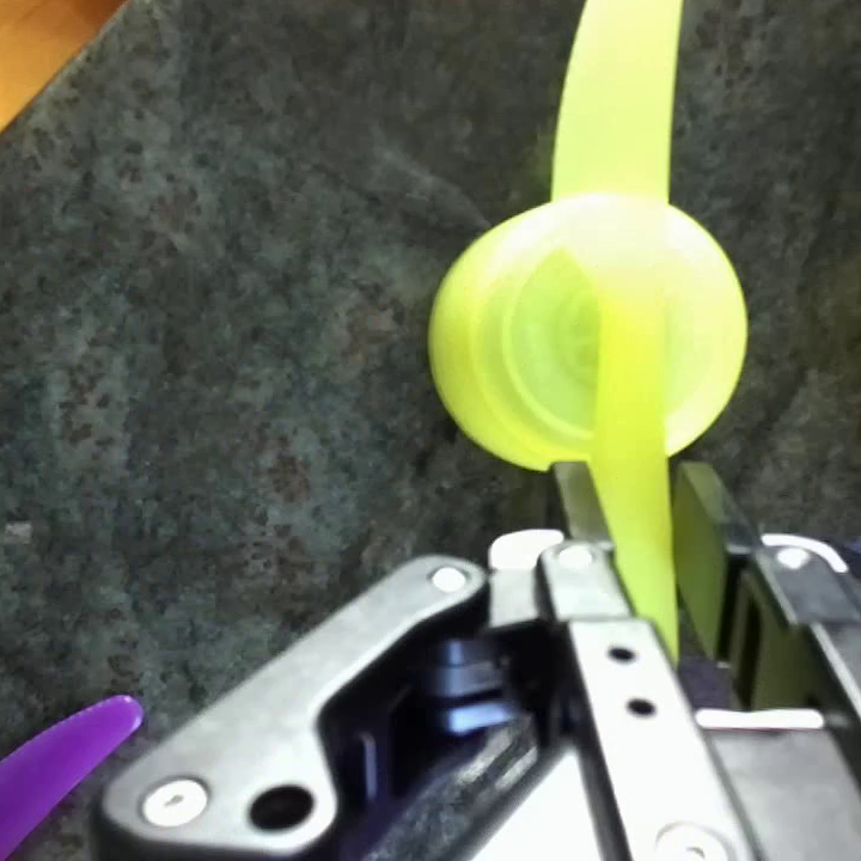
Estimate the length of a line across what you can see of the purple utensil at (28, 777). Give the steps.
True span: about 2.1 cm
Opposite edges: (7, 756), (56, 805)
Span in pixels = sqrt((56 - 7)^2 + (805 - 756)^2) = 69 px
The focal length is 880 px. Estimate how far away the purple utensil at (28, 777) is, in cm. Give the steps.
Distance from the camera = focal length * true span / span in pixels = 880 * 2.1 / 69 = 26.8 cm
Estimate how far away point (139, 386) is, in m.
0.26
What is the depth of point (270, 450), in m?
0.26
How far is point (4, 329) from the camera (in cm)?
25.2
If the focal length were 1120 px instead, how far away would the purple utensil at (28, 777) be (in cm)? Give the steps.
Distance from the camera = focal length * true span / span in pixels = 1120 * 2.1 / 69 = 34.1 cm
